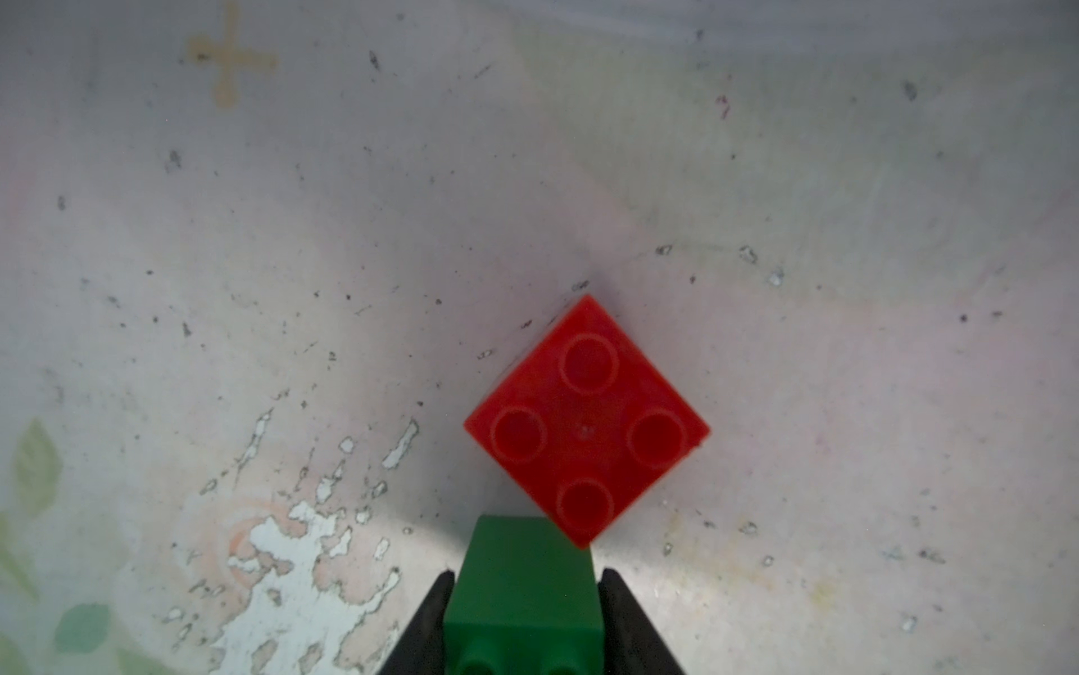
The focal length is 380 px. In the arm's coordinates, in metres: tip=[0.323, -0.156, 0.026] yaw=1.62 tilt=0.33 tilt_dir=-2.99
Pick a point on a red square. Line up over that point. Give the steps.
Red square: at (586, 425)
Going straight down, the gripper lands at: (529, 536)
Offset right in the picture ≈ 0.011 m
Offset up in the picture ≈ 0.044 m
Picture right, in the arm's axes = (cos(yaw), sin(yaw)) = (cos(1.62), sin(1.62)) = (-0.049, 0.999)
Picture up, in the arm's axes = (-sin(yaw), cos(yaw)) = (-0.999, -0.049)
Move = offset right * picture right + offset up * picture up = 0.011 * (-0.049, 0.999) + 0.044 * (-0.999, -0.049) = (-0.044, 0.009) m
Goal = tip + move = (0.323, -0.156) + (-0.044, 0.009) = (0.279, -0.147) m
Distance to move = sqrt((-0.044)^2 + 0.009^2) = 0.045 m
Lined up before moving (within 0.02 m)? 0.045 >= 0.02, so no
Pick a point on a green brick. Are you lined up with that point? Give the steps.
Green brick: at (522, 624)
Going straight down, the gripper lands at: (529, 536)
Offset right in the picture ≈ 0.001 m
Offset up in the picture ≈ 0.011 m (measured in the arm's xy plane; from this camera angle, the point appears below the landing spot)
Picture right, in the arm's axes = (cos(yaw), sin(yaw)) = (cos(1.62), sin(1.62)) = (-0.049, 0.999)
Picture up, in the arm's axes = (-sin(yaw), cos(yaw)) = (-0.999, -0.049)
Move = offset right * picture right + offset up * picture up = 0.001 * (-0.049, 0.999) + 0.011 * (-0.999, -0.049) = (-0.011, 0.000) m
Goal = tip + move = (0.323, -0.156) + (-0.011, 0.000) = (0.312, -0.156) m
Distance to move = sqrt((-0.011)^2 + 0.000^2) = 0.011 m
Lined up (within 0.02 m)? 0.011 < 0.02, so yes
